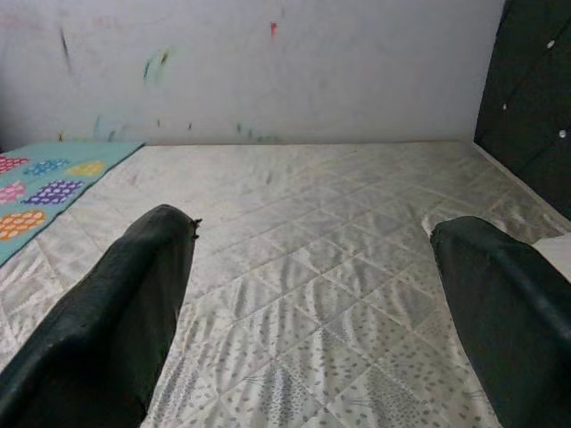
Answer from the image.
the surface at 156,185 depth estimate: 106.0 centimeters.
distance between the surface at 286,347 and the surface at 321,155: 78.3 centimeters.
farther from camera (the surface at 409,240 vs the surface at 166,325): The surface at 409,240.
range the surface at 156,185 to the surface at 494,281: 107.5 centimeters.
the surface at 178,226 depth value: 8.9 centimeters.
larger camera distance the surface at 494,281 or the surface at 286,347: The surface at 286,347.
